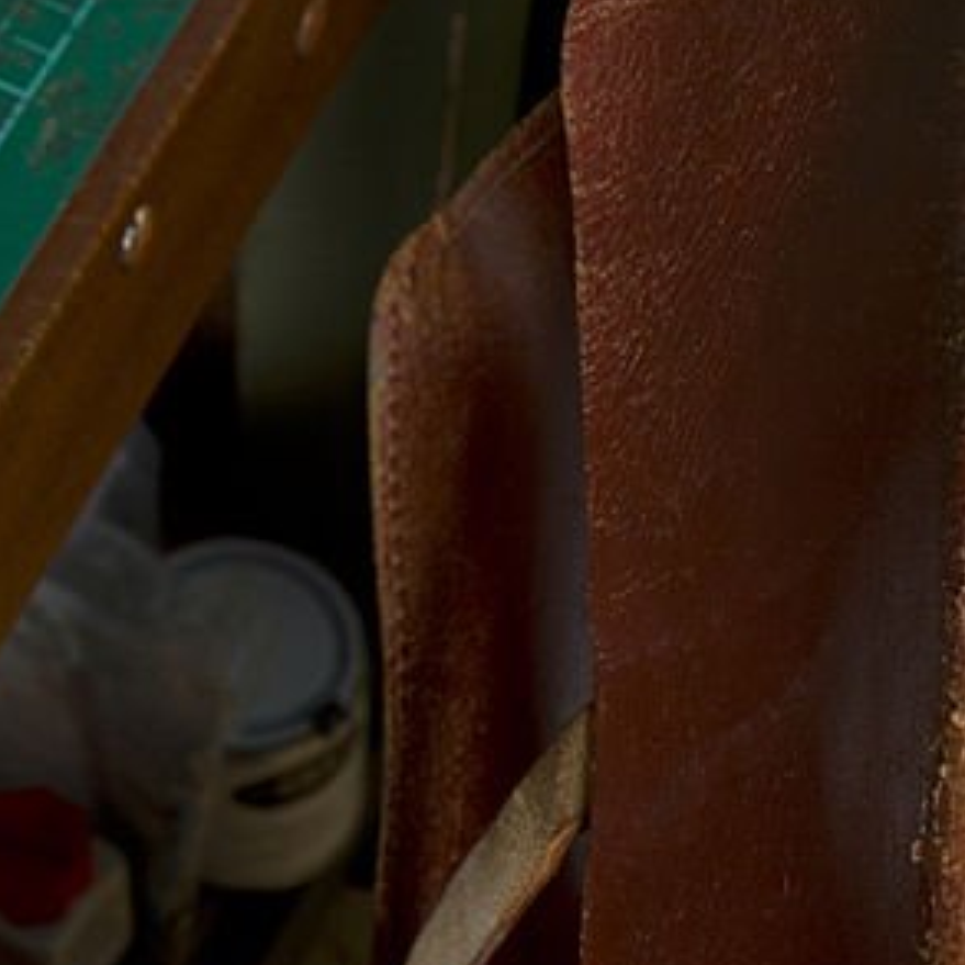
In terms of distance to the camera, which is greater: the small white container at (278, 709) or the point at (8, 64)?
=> small white container at (278, 709)
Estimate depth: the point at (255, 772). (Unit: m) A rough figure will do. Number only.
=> 0.99
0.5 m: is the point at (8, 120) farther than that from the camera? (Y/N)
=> Y
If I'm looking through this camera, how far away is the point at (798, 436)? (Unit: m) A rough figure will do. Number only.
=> 0.46
